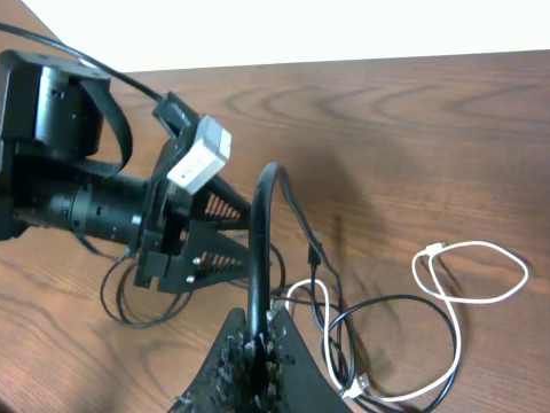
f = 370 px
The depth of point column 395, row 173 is 52.9 cm.
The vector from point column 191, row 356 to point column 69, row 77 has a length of 39.5 cm.
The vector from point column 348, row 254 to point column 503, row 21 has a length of 38.1 cm.
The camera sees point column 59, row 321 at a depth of 61.4 cm.
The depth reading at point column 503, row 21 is 52.3 cm.
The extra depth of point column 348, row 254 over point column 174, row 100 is 23.3 cm.
